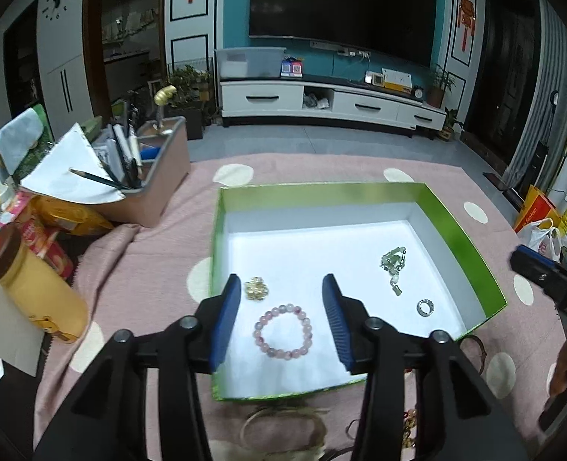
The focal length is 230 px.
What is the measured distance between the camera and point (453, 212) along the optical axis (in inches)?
13.94

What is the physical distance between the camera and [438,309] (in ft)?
0.72

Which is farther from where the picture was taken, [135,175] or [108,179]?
[135,175]

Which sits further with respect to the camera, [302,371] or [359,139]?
[359,139]

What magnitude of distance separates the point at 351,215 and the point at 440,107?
2.36 metres

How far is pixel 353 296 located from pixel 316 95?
175.9 centimetres

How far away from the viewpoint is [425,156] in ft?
5.10

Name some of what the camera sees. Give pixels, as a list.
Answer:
- green box [461,226]

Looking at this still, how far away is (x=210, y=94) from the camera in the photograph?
1.50 metres

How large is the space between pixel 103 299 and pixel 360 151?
158.9 centimetres

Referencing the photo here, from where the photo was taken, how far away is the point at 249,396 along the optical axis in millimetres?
159

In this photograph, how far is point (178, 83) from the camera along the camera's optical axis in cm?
133.7

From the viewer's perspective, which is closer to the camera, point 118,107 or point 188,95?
point 188,95

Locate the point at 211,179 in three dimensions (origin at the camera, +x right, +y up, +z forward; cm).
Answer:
(-12.3, 8.7, 37.3)

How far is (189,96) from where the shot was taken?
1.46 meters

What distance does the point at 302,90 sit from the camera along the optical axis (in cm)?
144.8

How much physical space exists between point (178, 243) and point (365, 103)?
179.4cm

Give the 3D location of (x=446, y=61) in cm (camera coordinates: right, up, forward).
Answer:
(167.3, 168.0, 139.0)
